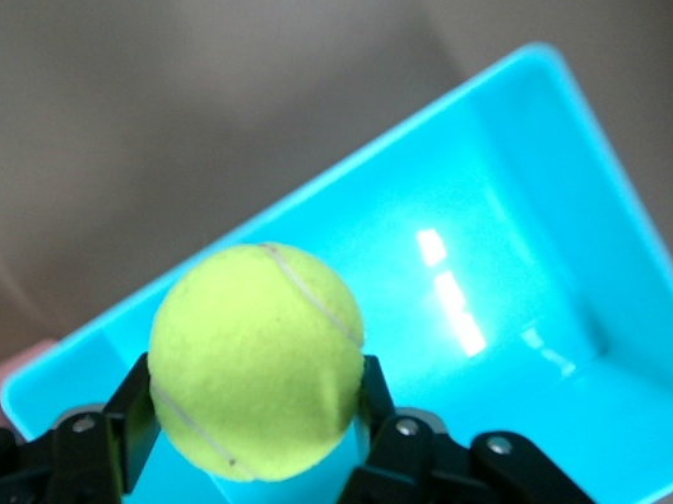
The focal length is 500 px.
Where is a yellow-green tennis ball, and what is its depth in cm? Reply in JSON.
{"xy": [256, 357], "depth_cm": 12.4}
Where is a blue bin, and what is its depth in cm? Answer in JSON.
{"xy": [488, 233], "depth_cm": 34.0}
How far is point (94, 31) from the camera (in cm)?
31.8
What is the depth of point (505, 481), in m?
0.094
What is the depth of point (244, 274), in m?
0.135
